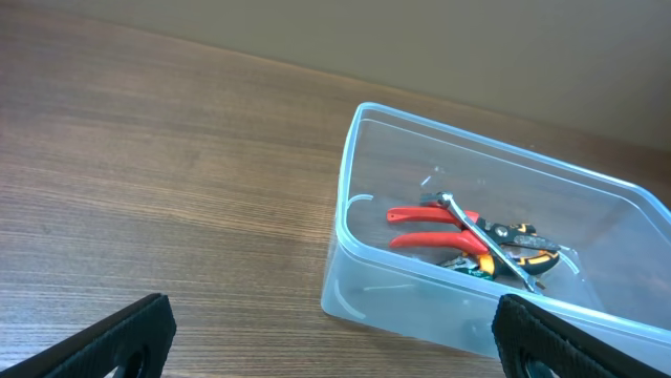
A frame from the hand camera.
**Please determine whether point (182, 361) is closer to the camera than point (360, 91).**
yep

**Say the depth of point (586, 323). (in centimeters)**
20.9

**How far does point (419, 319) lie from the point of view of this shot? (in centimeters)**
23.9

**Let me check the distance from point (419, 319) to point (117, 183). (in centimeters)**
28.0

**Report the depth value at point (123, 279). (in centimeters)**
24.1

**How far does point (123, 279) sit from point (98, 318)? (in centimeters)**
3.0

